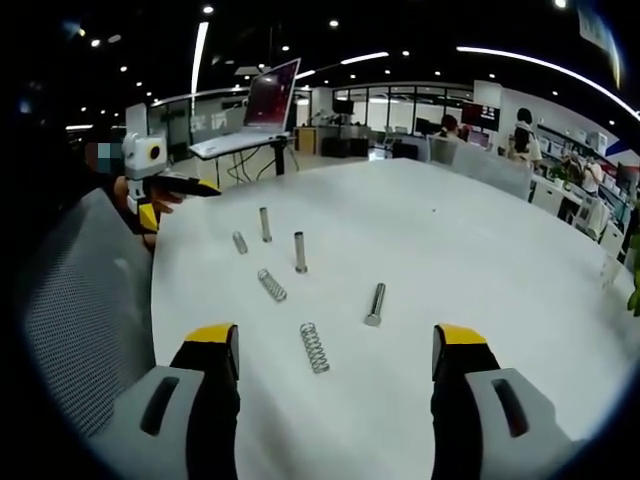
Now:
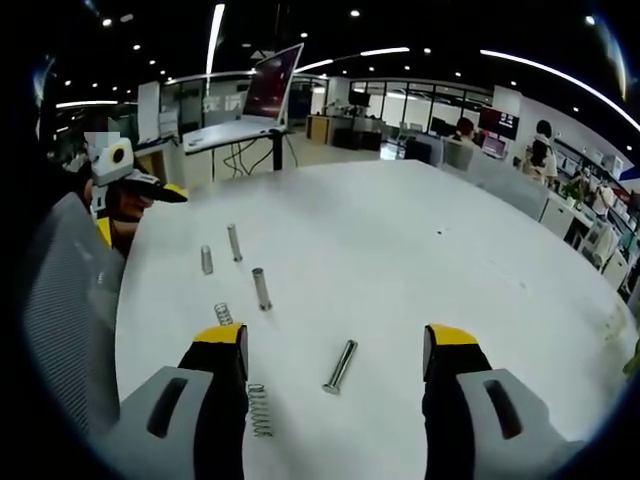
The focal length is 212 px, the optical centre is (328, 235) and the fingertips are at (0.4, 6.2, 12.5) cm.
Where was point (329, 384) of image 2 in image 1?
[372, 314]
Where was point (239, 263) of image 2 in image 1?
[269, 243]
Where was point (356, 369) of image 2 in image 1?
[388, 304]
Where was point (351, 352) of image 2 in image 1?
[382, 291]
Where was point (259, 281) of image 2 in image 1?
[299, 243]
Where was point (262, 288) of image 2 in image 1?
[301, 251]
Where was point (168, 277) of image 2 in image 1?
[204, 260]
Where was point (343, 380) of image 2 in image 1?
[381, 311]
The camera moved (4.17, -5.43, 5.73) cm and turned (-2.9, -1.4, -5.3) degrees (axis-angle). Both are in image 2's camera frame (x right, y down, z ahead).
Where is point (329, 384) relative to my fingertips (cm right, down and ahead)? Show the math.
Same point in image 1: (372, 314)
Lens distortion: too large to triangulate
Depth ≈ 15.9 cm
Right of the camera ≈ 0.1 cm
Down from the camera ≈ 13.6 cm
Offset = (right, down, depth) - fingertips = (0.1, 13.6, 15.9) - (0.4, 6.2, 12.5) = (-0.3, 7.4, 3.4) cm
If I closed now, would that point be between the fingertips? no
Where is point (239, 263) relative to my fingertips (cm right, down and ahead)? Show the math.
Same point in image 1: (269, 243)
Lens distortion: too large to triangulate
Depth ≈ 29.0 cm
Right of the camera ≈ -13.0 cm
Down from the camera ≈ 4.1 cm
Offset = (right, down, depth) - fingertips = (-13.0, 4.1, 29.0) - (0.4, 6.2, 12.5) = (-13.4, -2.1, 16.5) cm
If I closed now, would that point be between the fingertips? no
